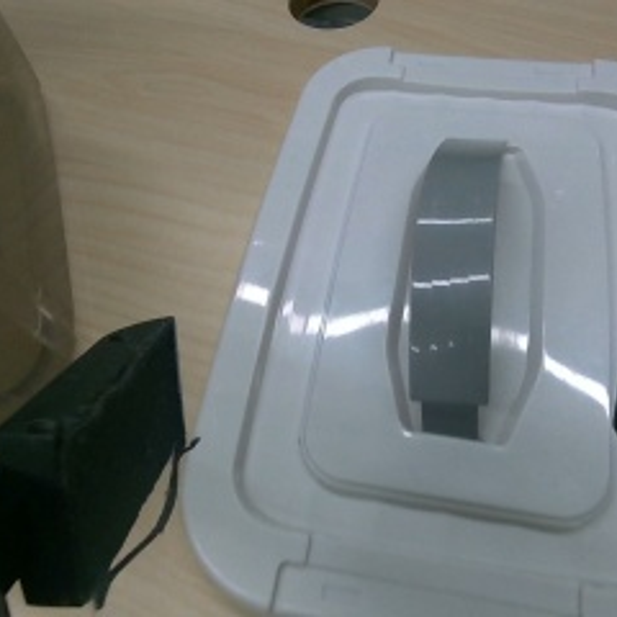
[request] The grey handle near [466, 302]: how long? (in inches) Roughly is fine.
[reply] I'd say 4 inches.
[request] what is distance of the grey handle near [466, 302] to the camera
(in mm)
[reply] The camera is 168 millimeters from the grey handle near [466, 302].
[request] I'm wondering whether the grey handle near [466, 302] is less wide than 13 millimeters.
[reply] No.
